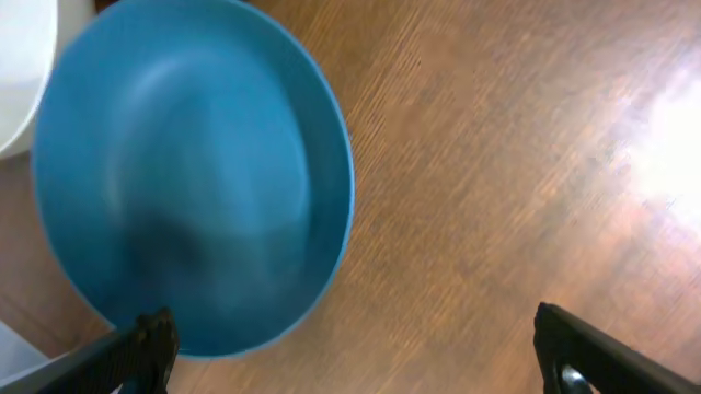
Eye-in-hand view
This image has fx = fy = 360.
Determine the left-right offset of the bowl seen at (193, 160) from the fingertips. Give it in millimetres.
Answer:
left: 104
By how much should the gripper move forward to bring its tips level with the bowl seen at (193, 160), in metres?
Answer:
0.152
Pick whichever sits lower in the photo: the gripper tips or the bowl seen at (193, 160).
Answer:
the gripper tips
